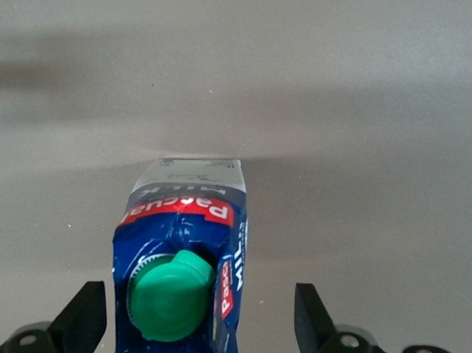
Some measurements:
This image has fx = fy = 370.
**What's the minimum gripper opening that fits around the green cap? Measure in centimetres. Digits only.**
3

